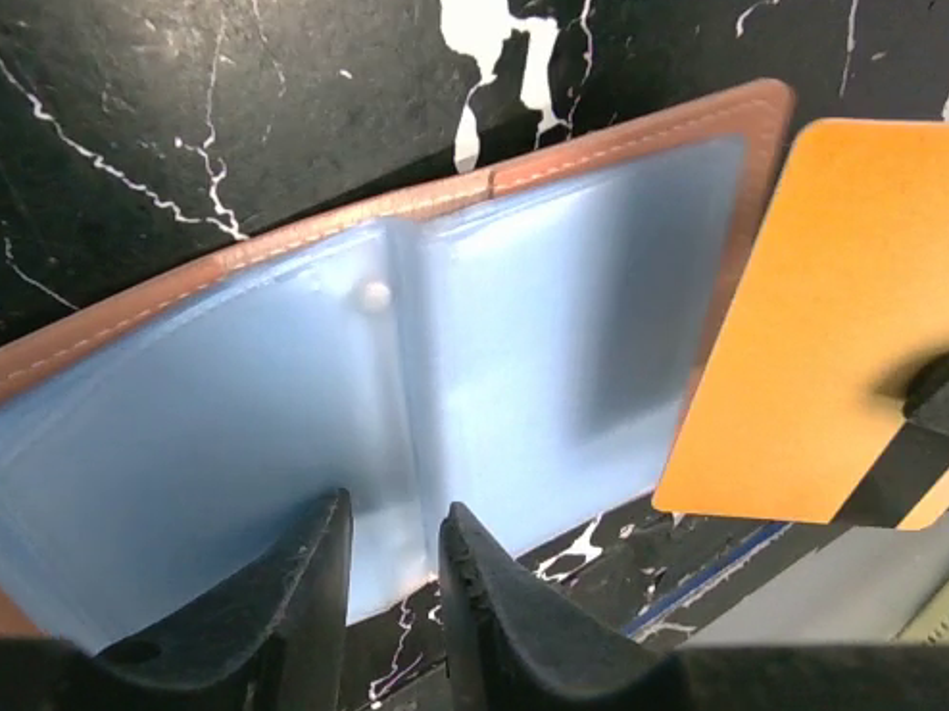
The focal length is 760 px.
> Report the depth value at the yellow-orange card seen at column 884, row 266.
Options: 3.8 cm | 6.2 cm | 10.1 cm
10.1 cm
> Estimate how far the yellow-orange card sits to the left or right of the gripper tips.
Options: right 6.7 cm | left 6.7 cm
right 6.7 cm
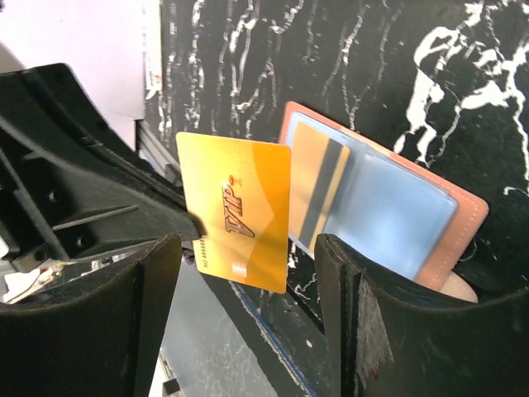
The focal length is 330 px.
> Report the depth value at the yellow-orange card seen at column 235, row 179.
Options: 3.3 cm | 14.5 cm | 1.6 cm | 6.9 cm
14.5 cm
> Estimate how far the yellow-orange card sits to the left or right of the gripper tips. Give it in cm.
Left 0.5 cm
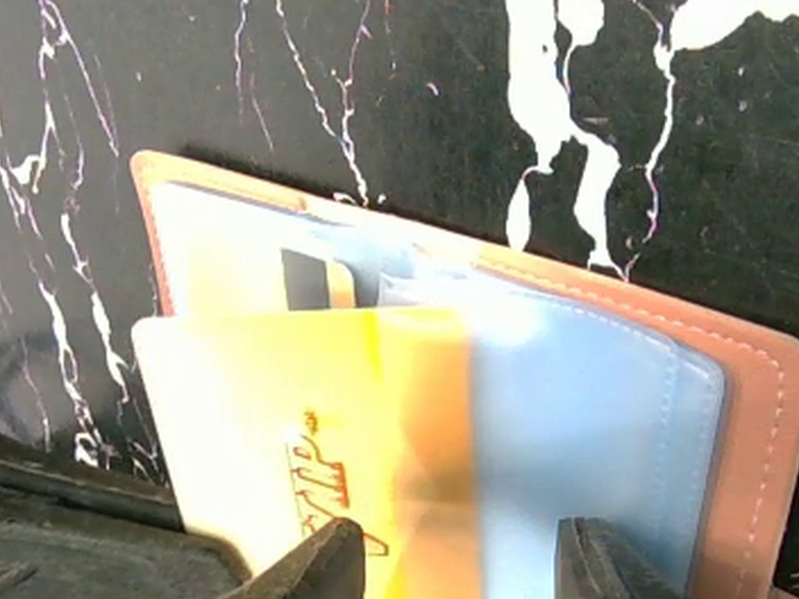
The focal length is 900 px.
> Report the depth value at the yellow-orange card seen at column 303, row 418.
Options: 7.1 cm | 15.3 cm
15.3 cm
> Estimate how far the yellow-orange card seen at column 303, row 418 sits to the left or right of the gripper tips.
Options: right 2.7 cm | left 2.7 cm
left 2.7 cm
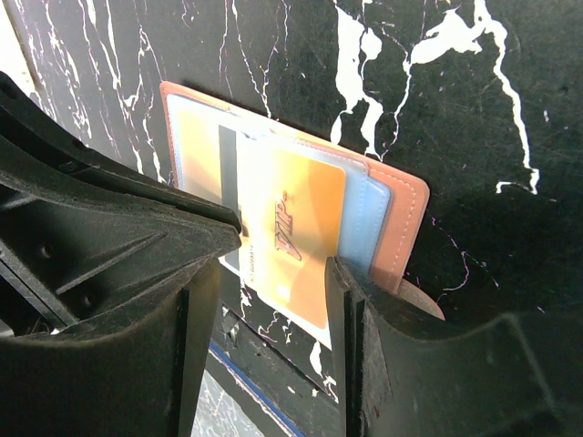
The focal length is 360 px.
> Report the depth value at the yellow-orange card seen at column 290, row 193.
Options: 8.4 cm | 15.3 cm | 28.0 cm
15.3 cm
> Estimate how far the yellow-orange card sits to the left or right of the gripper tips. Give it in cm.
Right 0.8 cm
